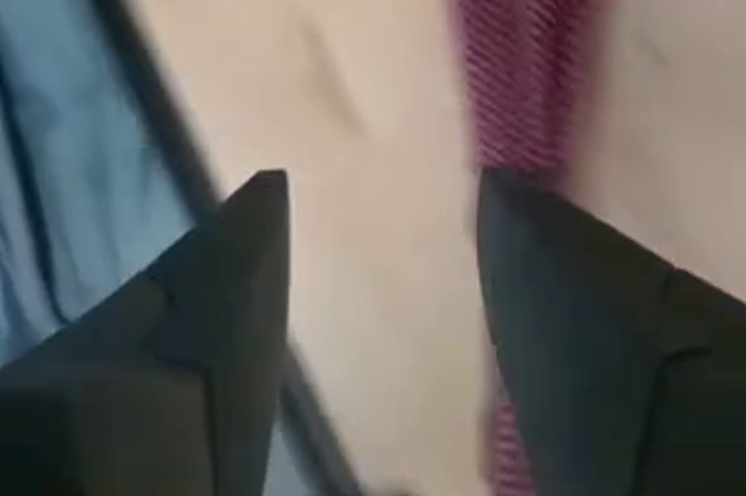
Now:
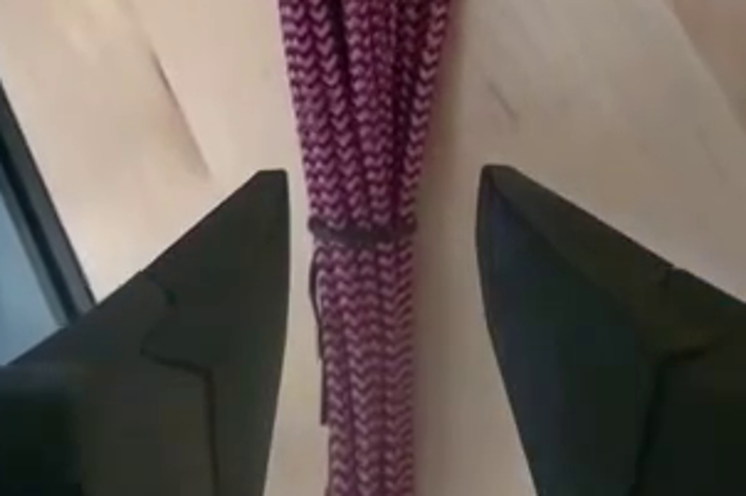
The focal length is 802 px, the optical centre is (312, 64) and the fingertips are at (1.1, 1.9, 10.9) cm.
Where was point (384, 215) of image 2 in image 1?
[544, 158]
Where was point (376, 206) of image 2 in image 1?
[537, 149]
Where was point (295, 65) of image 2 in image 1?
[461, 22]
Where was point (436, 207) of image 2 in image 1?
[592, 148]
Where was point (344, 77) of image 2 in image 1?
[507, 34]
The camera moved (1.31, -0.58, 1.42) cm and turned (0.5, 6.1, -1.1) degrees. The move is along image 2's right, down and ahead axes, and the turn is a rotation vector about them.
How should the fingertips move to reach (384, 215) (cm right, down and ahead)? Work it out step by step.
In image 1: (544, 158)
Lens distortion: small
Without the rotation = (544, 158) rotated by (-0.5, -6.1, 1.1) degrees = (452, 166)
Parallax in x = 452 - 384 = 68 px
Pixels from centre = 452 - 312 = 140 px
Depth = (focal length * move right - pixels from centre * move ahead) / parallax = (802 * 1.31 - 140 * 1.42) / 68 = (1050.62 - 198.8) / 68 = 851.82 / 68 = 12.5 cm
Right of the camera = (x - centre x) * depth / focal length = (384 - 312) * 12.5 / 802 = 1.1 cm
Down from the camera = (y - centre y) * depth / focal length = (215 - 64) * 12.5 / 802 = 2.4 cm
From the fingertips = (right, down, depth) - fingertips = (1.1, 2.4, 12.5) - (1.1, 1.9, 10.9) = (0.0, 0.5, 1.6) cm
Would the fingertips close on that exact spot? maybe
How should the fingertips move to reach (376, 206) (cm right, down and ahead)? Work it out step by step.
In image 1: (537, 149)
Lens distortion: small
Without the rotation = (537, 149) rotated by (-0.5, -6.1, 1.1) degrees = (446, 157)
Parallax in x = 446 - 376 = 70 px
Pixels from centre = 446 - 312 = 134 px
Depth = (focal length * move right - pixels from centre * move ahead) / parallax = (802 * 1.31 - 134 * 1.42) / 70 = (1050.62 - 190.28) / 70 = 860.34 / 70 = 12.3 cm
Right of the camera = (x - centre x) * depth / focal length = (376 - 312) * 12.3 / 802 = 1.0 cm
Down from the camera = (y - centre y) * depth / focal length = (206 - 64) * 12.3 / 802 = 2.2 cm
From the fingertips = (right, down, depth) - fingertips = (1.0, 2.2, 12.3) - (1.1, 1.9, 10.9) = (-0.1, 0.3, 1.4) cm
Would the fingertips close on that exact spot? maybe
